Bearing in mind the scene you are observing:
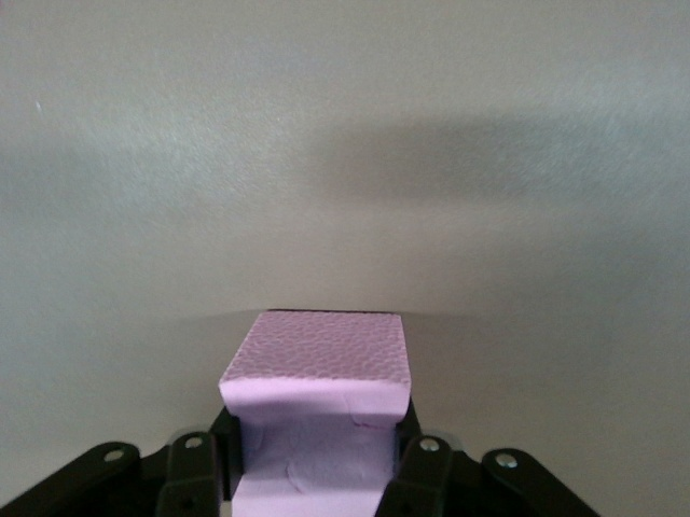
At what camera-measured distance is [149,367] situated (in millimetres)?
194

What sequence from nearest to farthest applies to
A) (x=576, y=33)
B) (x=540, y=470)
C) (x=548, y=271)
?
(x=540, y=470)
(x=576, y=33)
(x=548, y=271)

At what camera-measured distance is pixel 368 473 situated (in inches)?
5.15

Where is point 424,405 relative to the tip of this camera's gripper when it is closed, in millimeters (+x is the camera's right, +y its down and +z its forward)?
(46, 5, 31)

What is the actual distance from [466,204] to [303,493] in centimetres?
12.3

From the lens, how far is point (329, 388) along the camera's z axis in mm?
126

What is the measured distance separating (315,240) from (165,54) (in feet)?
0.306

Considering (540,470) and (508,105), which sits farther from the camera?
(508,105)

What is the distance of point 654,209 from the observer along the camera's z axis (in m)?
0.171

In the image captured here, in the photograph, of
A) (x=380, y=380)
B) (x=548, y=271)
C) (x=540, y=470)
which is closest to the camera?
(x=540, y=470)

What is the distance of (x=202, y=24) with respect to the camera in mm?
159

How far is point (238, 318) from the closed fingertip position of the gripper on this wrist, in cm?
5.8

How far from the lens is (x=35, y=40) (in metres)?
0.161

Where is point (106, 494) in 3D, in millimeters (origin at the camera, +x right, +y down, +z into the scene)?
(-58, 55, 99)

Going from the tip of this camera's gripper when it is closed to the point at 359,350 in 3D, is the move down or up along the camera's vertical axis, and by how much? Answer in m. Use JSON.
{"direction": "up", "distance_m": 0.032}

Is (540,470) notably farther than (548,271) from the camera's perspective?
No

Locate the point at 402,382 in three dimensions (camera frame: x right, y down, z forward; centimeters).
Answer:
(1.7, 3.7, 12.7)

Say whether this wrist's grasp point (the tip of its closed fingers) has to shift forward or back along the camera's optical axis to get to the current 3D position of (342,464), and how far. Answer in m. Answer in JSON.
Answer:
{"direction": "back", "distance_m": 0.034}

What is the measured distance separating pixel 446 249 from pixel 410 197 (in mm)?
27

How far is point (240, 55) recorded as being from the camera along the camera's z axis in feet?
0.528

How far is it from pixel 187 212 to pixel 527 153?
0.142m

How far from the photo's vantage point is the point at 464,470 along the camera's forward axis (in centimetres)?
11.2

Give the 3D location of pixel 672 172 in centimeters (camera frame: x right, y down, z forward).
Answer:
(13.1, -3.7, 16.8)

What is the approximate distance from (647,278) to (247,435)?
174mm

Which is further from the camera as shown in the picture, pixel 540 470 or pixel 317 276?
pixel 317 276

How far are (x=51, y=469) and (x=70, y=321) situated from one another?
82 mm

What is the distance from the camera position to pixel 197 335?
7.45 inches
